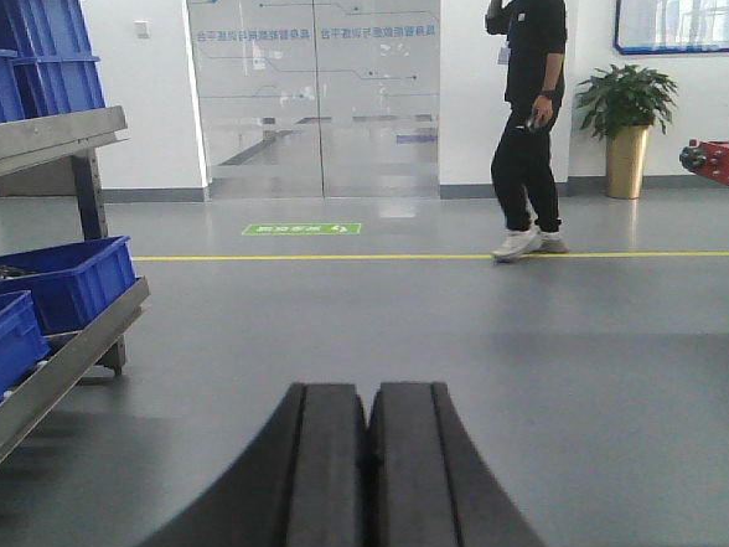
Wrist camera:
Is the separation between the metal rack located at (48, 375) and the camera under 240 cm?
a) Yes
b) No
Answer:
a) Yes
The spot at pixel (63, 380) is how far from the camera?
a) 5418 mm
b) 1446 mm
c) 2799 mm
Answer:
b) 1446 mm
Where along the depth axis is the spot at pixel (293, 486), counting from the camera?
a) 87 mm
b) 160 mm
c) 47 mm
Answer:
a) 87 mm
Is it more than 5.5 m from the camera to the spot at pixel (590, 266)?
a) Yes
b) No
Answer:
b) No
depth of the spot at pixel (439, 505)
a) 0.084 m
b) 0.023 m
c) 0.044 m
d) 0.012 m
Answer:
a) 0.084 m
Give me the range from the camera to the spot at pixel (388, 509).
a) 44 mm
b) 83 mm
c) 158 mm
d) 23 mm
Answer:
b) 83 mm
